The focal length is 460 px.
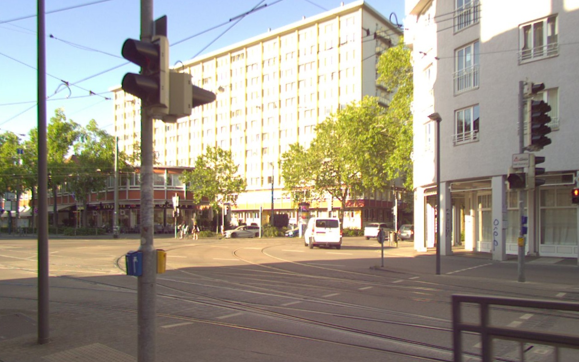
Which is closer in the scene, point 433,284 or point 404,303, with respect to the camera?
point 404,303

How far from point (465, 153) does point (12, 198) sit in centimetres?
6939

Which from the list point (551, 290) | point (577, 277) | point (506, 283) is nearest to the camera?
point (551, 290)

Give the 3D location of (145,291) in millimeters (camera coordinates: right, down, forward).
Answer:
(-3832, 2873, 12046)

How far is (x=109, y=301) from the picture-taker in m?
10.2

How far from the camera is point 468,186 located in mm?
19925

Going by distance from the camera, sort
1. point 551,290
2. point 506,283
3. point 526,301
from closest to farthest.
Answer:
point 526,301 < point 551,290 < point 506,283

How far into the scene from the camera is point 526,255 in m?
20.8

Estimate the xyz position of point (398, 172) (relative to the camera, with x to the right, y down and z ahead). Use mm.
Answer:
(8745, -644, 36710)

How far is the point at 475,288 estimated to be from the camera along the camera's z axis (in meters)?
13.6

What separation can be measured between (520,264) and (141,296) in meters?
17.3

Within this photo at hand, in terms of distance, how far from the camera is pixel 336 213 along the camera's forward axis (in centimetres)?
7591

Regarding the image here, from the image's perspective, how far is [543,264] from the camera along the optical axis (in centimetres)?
1988

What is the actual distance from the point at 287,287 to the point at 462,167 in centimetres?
1106

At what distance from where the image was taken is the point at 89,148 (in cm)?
5346

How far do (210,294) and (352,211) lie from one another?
56.6m

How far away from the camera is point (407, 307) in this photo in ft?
31.1

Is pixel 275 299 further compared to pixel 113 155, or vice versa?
pixel 113 155

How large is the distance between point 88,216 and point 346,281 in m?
54.2

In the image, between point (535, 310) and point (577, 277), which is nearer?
point (535, 310)

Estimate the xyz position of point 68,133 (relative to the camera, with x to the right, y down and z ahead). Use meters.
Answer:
(-28.65, -5.86, 60.22)

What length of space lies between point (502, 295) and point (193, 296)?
8.05m

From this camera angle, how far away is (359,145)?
134 feet
